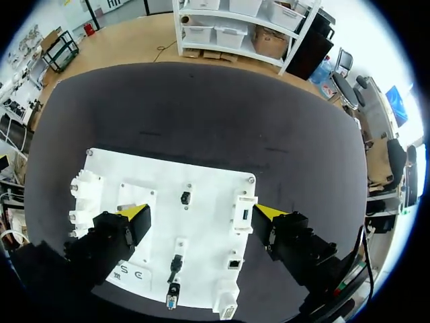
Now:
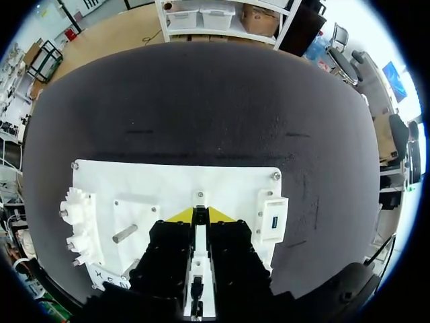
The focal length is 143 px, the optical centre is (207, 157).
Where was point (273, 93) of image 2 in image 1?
[259, 114]
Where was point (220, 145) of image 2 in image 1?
[209, 151]
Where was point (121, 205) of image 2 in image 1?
[126, 187]
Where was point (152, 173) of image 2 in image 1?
[155, 165]
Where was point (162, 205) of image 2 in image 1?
[159, 190]
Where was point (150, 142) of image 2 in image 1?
[156, 142]
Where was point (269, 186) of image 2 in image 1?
[244, 186]
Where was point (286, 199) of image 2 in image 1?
[256, 197]
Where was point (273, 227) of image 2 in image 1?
[244, 218]
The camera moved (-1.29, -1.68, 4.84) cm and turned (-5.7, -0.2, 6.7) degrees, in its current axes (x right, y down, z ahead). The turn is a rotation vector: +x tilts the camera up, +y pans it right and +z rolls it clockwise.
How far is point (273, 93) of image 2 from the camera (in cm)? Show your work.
In image 1: (259, 114)
Lens distortion: too large to triangulate
Depth by eye ≈ 17.9 cm
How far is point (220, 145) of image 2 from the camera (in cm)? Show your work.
In image 1: (209, 151)
Lens distortion: small
Corrected for the turn = (209, 151) rotated by (5.7, 0.2, -6.7) degrees = (208, 136)
Shift in x = 208 − 220 = -12 px
Pixels from centre = 208 − 207 = 1 px
Depth = (focal length × move right − pixels from centre × move ahead) ÷ shift = (143 × (-1.29) − 1 × 4.84) ÷ (-12) = (-184.47 − 4.84) ÷ (-12) = -189.31 ÷ (-12) = 15.8 cm
